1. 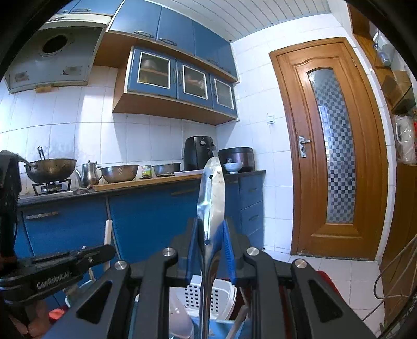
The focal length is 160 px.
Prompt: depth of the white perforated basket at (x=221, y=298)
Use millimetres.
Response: 215 mm

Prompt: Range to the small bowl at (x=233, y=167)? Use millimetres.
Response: 1152 mm

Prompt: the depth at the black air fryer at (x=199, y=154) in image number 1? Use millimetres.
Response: 1122 mm

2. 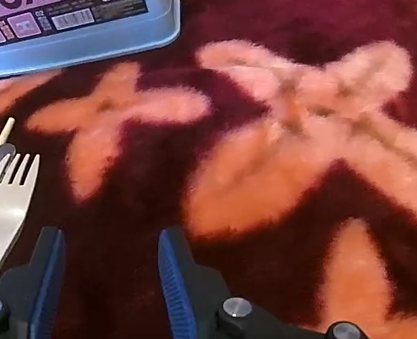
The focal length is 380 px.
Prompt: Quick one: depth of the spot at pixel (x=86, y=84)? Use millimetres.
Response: 215 mm

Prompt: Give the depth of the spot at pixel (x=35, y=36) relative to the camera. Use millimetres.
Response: 218 mm

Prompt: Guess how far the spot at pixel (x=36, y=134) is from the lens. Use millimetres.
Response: 192 mm

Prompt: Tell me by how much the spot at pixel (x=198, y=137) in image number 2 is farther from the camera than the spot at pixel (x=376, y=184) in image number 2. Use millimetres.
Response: 24 mm

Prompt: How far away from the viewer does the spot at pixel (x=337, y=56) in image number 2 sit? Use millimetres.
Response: 212 mm

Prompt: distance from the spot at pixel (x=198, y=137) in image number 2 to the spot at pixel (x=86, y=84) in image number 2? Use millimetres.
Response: 85 mm

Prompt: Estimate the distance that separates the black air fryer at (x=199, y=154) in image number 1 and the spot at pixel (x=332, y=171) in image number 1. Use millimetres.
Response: 1056 mm

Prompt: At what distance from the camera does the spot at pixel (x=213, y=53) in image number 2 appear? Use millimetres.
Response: 223 mm

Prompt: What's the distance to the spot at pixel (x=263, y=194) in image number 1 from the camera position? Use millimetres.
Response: 1437 mm

